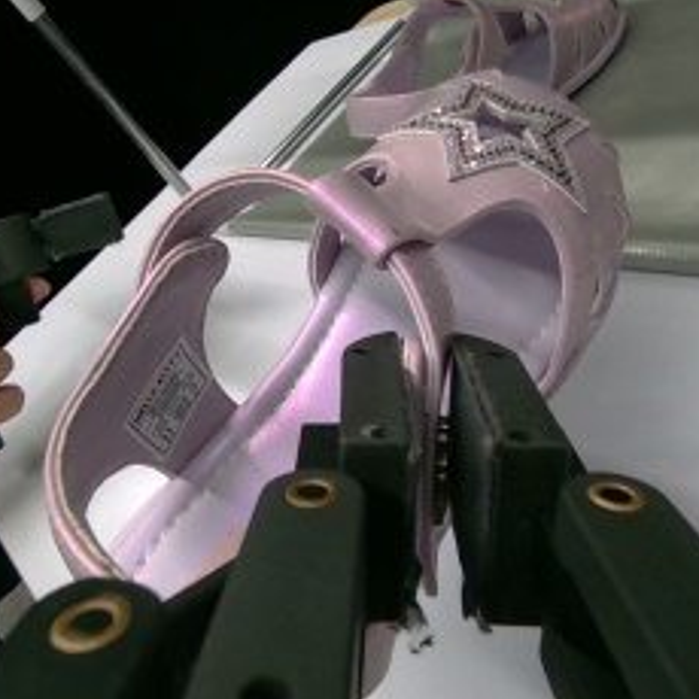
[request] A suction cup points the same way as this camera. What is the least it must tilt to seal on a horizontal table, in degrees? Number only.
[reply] 55
